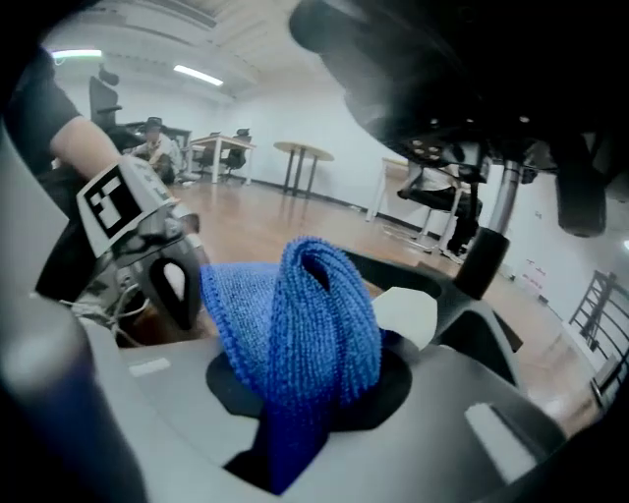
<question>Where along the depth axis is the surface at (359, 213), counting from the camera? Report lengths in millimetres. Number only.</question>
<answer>2074</answer>
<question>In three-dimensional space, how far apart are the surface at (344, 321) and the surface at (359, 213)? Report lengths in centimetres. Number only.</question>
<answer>218.3</answer>
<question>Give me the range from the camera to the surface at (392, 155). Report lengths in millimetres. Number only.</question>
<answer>2030</answer>
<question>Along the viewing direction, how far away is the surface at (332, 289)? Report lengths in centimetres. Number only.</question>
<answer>6.8</answer>
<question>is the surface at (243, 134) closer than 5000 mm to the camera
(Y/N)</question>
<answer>Y</answer>
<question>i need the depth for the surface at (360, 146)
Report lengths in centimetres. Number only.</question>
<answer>215.9</answer>
